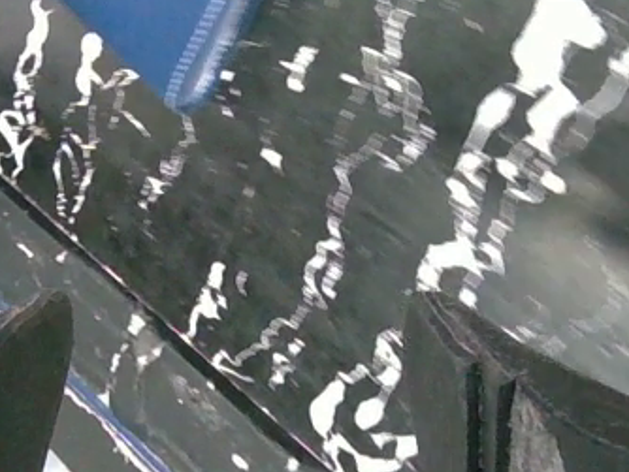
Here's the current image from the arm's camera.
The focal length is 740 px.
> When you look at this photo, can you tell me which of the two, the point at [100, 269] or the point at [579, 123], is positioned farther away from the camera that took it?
Farther: the point at [100, 269]
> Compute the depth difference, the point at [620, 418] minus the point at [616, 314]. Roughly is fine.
My estimate is -13 cm.
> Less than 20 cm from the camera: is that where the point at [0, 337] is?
Yes
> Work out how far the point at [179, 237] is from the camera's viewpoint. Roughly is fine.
30 cm from the camera.
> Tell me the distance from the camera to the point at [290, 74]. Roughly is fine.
It's roughly 25 cm from the lens.
